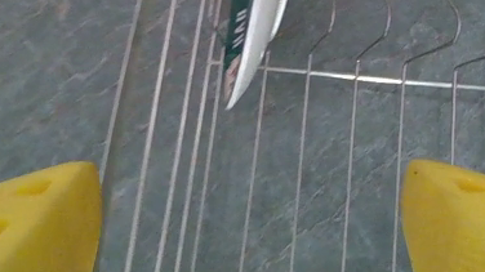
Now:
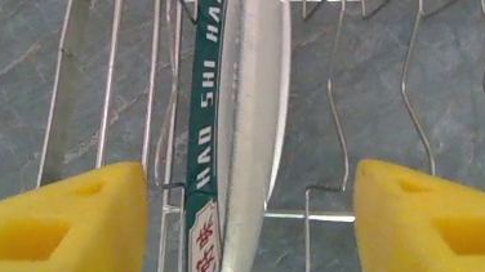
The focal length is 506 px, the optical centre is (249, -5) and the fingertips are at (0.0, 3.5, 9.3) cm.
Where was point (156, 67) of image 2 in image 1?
out of view
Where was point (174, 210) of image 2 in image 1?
[216, 63]
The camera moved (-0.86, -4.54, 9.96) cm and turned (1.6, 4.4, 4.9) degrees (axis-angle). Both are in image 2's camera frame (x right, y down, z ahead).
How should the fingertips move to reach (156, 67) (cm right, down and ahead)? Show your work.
Match in image 1: out of view, so can't triangulate
Estimated depth: about 29.1 cm
Right of the camera = (x - centre x) * depth / focal length = (156 - 249) * 29.1 / 506 = -5.3 cm
Down from the camera = (y - centre y) * depth / focal length = (67 - (-5)) * 29.1 / 506 = 4.1 cm
From the fingertips = (right, down, depth) - fingertips = (-5.3, 4.1, 29.1) - (0.0, 3.5, 9.3) = (-5.3, 0.6, 19.8) cm
Between the fingers? no
